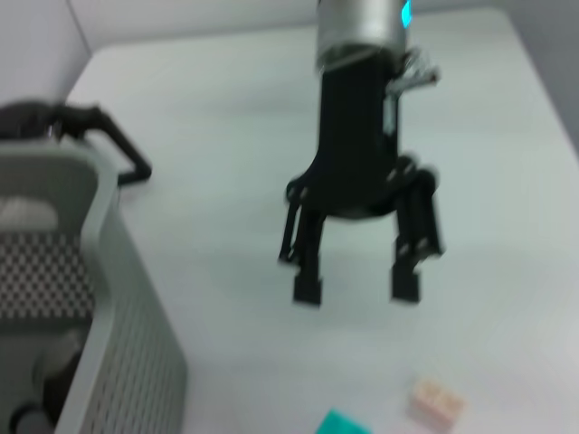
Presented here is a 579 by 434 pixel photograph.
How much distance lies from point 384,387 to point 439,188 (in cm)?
21.3

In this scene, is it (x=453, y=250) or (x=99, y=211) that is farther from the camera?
(x=453, y=250)

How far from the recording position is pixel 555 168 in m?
0.524

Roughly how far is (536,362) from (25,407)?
37.2cm

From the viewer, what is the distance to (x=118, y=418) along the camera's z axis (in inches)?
11.19

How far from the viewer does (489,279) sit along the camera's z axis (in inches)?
17.50

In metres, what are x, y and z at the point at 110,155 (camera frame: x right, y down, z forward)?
(-0.194, -0.074, 0.621)

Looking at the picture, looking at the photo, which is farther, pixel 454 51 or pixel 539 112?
pixel 454 51

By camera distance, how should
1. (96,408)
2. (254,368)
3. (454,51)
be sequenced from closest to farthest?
(96,408) < (254,368) < (454,51)

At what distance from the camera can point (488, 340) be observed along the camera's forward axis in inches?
16.03

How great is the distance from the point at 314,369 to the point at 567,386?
0.564 feet

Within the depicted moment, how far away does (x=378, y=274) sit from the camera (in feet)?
1.515

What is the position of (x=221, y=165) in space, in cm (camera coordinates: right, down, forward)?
(-6.7, -6.0, 59.2)

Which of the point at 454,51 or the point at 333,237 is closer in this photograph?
the point at 333,237

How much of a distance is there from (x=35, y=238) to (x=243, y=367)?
6.83 inches

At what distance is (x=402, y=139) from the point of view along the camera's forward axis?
581mm

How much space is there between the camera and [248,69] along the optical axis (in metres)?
0.729

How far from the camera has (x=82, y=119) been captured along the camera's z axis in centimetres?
50.3

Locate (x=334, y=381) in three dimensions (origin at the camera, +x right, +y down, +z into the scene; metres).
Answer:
(0.036, 0.116, 0.399)

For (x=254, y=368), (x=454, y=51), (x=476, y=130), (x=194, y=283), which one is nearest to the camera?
(x=254, y=368)

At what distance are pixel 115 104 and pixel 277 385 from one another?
1.509ft

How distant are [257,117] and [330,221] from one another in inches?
7.70

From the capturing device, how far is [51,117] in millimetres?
490
